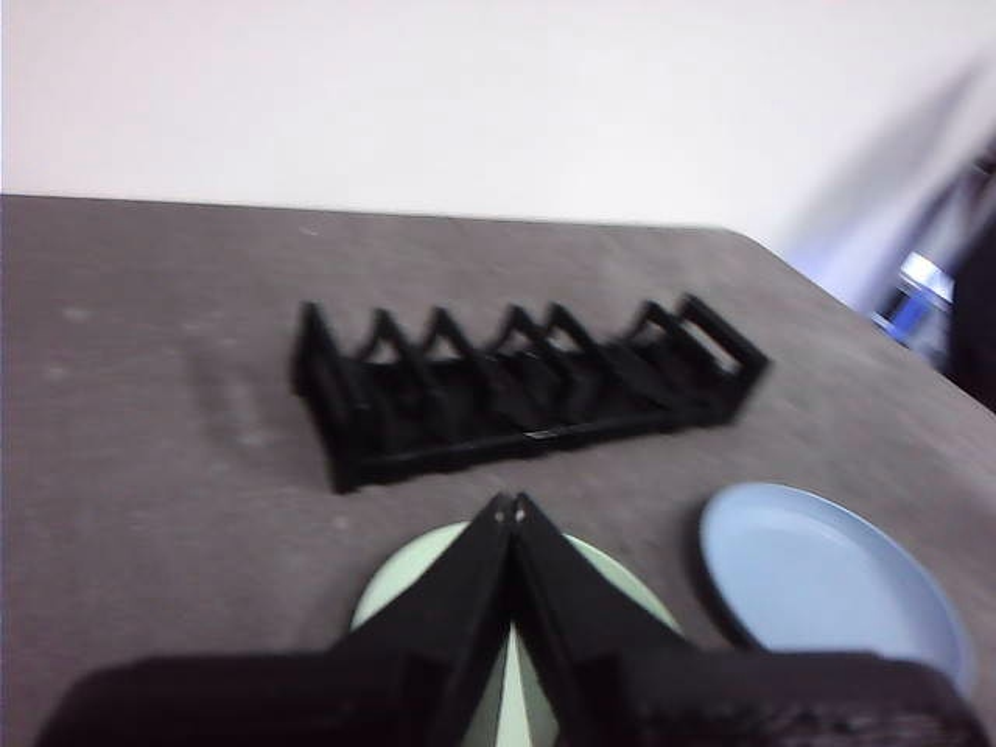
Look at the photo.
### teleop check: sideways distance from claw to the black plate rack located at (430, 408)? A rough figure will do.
Left 0.05 metres

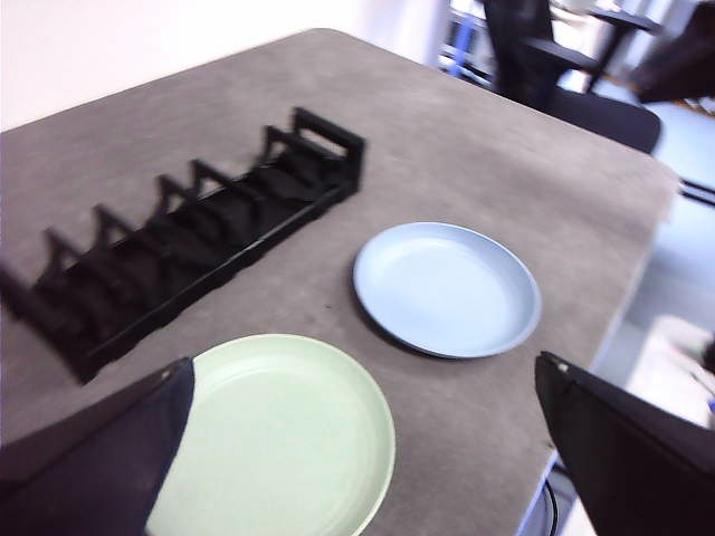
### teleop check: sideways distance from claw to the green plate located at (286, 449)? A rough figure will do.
Left 0.07 metres

